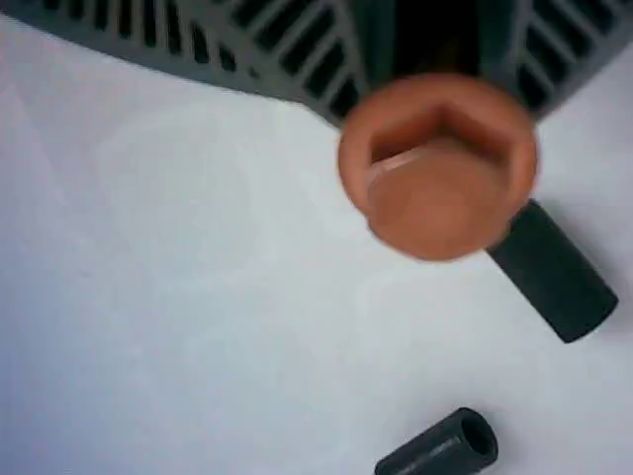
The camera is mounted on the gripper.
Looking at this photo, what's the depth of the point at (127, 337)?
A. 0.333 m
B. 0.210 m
B.
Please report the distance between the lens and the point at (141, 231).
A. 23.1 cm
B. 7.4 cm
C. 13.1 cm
A.
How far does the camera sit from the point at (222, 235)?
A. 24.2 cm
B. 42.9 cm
A.
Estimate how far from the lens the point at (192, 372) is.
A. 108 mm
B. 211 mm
B.
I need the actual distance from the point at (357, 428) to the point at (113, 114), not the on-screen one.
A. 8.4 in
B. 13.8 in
A.
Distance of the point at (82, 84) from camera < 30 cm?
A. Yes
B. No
A.
